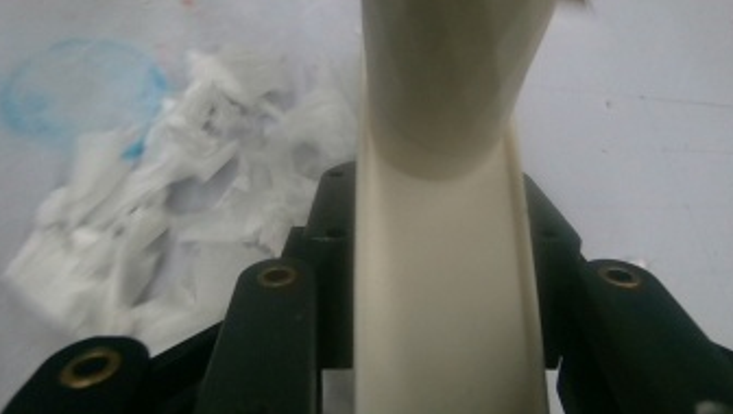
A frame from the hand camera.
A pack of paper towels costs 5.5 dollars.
Say the depth of point (62, 42). Give it in millimetres. No need to be exact.
155
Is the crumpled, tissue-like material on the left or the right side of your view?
It is on the left side of my view.
Report the point-to-point distance between point (186, 68) and the spot located at (450, 256). Give it in millimetres. No need to be exact.
126
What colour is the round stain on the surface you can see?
Light blue
Guess how far point (382, 371) is from the lens. Give it in millimetres. No need to be exact.
70
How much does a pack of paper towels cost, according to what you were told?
A pack of paper towels costs 5.5 dollars.
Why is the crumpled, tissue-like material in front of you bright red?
The crumpled material isn't red; it is white.
Estimate how far from the lens the spot located at (450, 256) is. Give it in millimetres. No need to be exact.
79
